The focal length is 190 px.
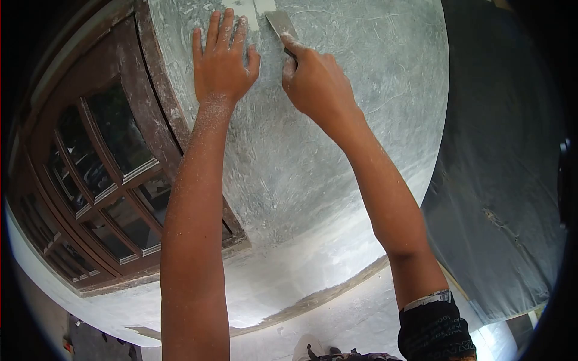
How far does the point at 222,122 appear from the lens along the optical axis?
22.5 centimetres

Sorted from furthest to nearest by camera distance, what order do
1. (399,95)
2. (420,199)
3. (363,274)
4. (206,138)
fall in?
(363,274) → (420,199) → (399,95) → (206,138)

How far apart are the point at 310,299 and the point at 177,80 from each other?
128.5cm

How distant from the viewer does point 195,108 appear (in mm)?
261

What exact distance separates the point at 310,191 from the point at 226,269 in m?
0.361

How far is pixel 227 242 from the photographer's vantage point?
50.5 cm

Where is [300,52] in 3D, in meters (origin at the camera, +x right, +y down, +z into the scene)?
(0.014, -0.160, 0.181)

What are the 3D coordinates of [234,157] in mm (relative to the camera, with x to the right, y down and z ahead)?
(-103, -53, 342)

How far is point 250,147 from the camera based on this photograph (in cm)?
34.5

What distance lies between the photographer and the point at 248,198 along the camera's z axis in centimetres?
40.8

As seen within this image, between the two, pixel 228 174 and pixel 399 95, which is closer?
pixel 228 174

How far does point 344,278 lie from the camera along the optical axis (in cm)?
103.8

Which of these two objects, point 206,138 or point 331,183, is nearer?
point 206,138

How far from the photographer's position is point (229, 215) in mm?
450

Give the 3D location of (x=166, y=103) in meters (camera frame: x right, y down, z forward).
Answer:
(-0.220, -0.147, 0.257)

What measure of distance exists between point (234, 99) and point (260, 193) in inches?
8.74

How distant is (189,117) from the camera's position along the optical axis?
26.6 cm

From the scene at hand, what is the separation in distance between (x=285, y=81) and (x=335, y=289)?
128.9 cm

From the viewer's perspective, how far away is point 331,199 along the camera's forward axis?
0.517 meters

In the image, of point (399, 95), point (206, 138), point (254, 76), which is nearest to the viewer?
point (206, 138)

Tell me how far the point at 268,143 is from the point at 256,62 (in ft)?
0.528

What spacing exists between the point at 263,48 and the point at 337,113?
0.194m

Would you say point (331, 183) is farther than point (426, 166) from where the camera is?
No
